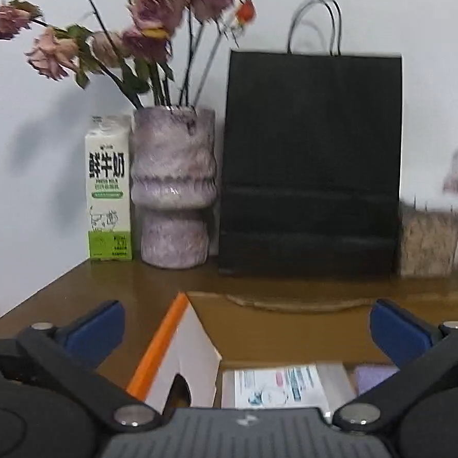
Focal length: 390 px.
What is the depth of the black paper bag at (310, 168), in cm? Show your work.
True size: about 31.1 cm
Endpoints: (308, 274), (314, 54)
Size in pixels = sqrt((314 - 308)^2 + (274 - 54)^2) = 220 px
Depth = focal length * true size / size in pixels = 390 * 31.1 / 220 = 55.1 cm
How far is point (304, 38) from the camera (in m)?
0.60
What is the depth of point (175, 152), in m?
0.53
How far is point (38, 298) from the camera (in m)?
0.43
